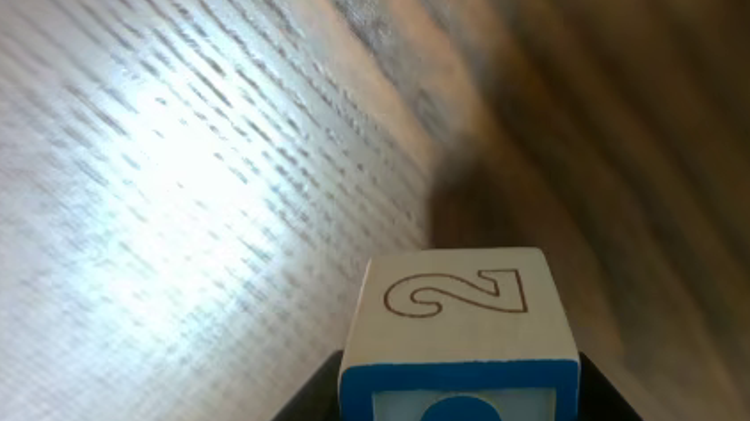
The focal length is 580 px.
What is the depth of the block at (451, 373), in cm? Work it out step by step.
Actual size ≈ 3.0 cm
Opposite edges: (340, 373), (578, 373)
Apparent size = 578 - 340 = 238 px
Distance = focal length * actual size / apparent size = 580 * 3.0 / 238 = 7.3 cm
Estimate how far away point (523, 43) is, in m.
0.102
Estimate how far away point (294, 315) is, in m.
0.125
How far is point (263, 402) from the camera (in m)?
0.134
